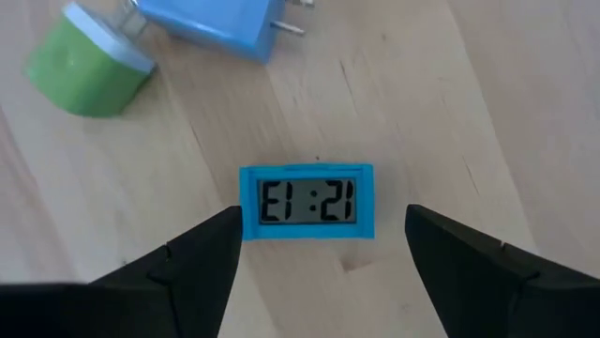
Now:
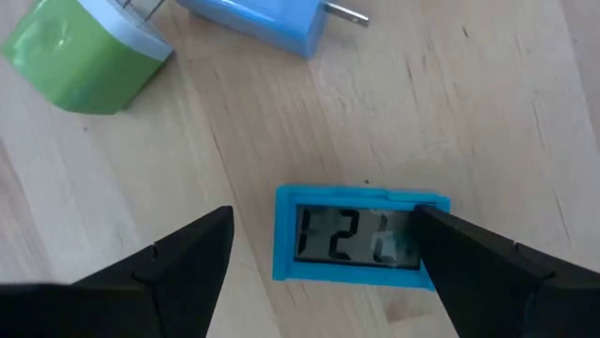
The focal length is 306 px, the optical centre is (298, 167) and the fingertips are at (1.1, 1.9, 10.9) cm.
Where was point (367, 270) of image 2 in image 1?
[316, 227]
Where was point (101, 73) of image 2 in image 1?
[101, 84]
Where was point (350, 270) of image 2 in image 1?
[303, 228]
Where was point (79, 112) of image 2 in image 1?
[85, 115]
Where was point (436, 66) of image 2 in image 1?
[364, 64]
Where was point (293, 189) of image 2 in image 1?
[254, 168]
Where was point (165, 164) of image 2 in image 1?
[155, 157]
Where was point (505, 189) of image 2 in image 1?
[425, 156]
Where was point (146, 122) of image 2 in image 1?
[138, 124]
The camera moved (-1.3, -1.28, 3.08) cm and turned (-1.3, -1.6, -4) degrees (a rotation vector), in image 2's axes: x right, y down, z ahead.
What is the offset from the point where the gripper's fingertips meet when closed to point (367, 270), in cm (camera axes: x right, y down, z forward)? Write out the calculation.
In image 1: (316, 227)
Lens distortion: small
With the camera's turn undone = (316, 227) rotated by (1.3, 1.6, 4) degrees = (321, 221)
Parallax in y = 221 - 270 = -49 px
Pixels from centre = 221 - 167 = 54 px
Depth = (focal length × move down - pixels from centre × move ahead) / parallax = (306 × (-1.28) - 54 × 3.08) / (-49) = (-391.68 - 166.32) / (-49) = -558 / (-49) = 11.4 cm
Right of the camera = (x - centre x) × depth / focal length = (367 - 298) × 11.4 / 306 = 2.6 cm
Down from the camera = (y - centre y) × depth / focal length = (270 - 167) × 11.4 / 306 = 3.8 cm
Offset = (right, down, depth) - fingertips = (2.6, 3.8, 11.4) - (1.1, 1.9, 10.9) = (1.5, 1.9, 0.5) cm
Between the fingers? no
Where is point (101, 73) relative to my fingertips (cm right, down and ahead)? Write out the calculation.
In image 1: (101, 84)
Lens distortion: small, but the shift is too small to rely on once the turn is undone
Depth ≈ 10.1 cm
Right of the camera = (x - centre x) × depth / focal length = (101 - 298) × 10.1 / 306 = -6.5 cm
Down from the camera = (y - centre y) × depth / focal length = (73 - 167) × 10.1 / 306 = -3.1 cm
Offset = (right, down, depth) - fingertips = (-6.5, -3.1, 10.1) - (1.1, 1.9, 10.9) = (-7.6, -5.0, -0.8) cm
Between the fingers? no
